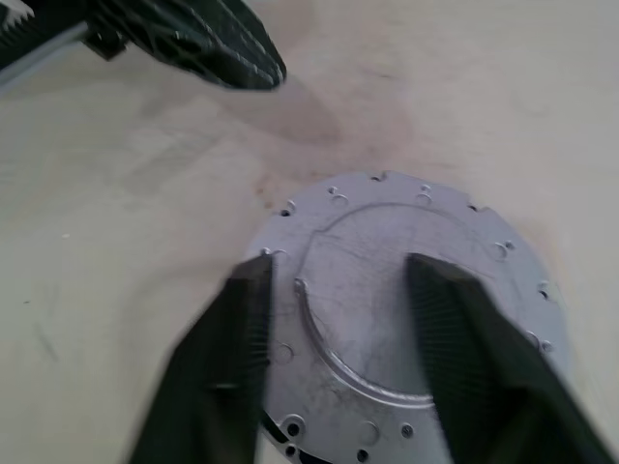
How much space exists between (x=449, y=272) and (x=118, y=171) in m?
0.14

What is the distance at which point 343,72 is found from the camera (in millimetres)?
195

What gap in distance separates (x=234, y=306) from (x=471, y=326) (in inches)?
1.81

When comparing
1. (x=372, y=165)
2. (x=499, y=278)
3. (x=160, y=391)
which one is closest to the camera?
(x=160, y=391)

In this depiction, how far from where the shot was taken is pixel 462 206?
12.1cm

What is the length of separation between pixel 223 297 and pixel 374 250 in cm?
4.7

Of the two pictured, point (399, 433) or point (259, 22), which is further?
point (259, 22)

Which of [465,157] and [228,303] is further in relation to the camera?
[465,157]

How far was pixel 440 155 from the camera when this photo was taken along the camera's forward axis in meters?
0.17

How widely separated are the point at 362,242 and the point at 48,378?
0.11 metres

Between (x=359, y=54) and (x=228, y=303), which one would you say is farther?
(x=359, y=54)

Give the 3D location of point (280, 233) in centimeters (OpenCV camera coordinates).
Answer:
(-0.7, 0.0, 11.4)

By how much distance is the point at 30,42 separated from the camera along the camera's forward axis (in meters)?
0.12

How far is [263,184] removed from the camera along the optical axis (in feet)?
0.53

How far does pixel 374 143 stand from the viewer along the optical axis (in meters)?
0.17

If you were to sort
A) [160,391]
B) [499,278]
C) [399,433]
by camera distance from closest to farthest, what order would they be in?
[160,391] → [399,433] → [499,278]

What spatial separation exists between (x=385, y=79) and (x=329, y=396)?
160mm

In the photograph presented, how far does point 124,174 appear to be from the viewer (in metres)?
0.16

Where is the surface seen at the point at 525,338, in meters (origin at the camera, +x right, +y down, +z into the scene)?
(0.039, 0.019, 0.067)

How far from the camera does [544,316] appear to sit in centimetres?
10.5

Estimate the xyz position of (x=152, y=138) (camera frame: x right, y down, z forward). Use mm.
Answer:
(-67, -41, 169)

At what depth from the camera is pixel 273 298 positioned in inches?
3.91
